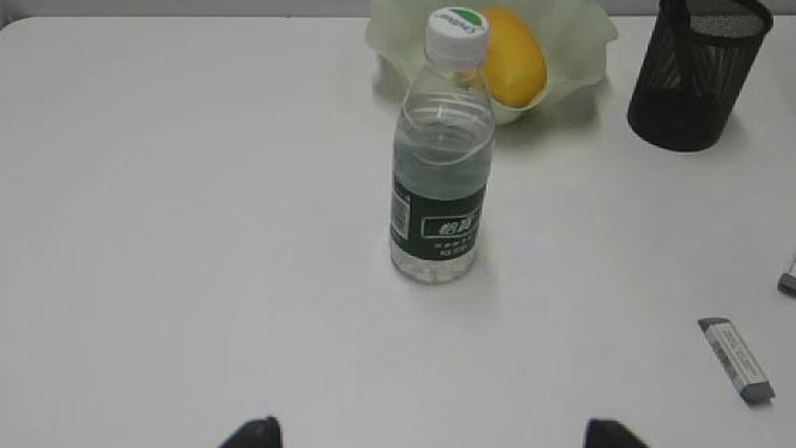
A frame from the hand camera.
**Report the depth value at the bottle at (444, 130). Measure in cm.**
37.7 cm

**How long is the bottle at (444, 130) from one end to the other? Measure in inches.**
6.8 in

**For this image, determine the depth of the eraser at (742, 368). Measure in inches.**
16.5 in

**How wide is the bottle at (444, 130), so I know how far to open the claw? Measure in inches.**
2.2 in

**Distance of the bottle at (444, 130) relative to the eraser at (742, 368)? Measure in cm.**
22.8 cm

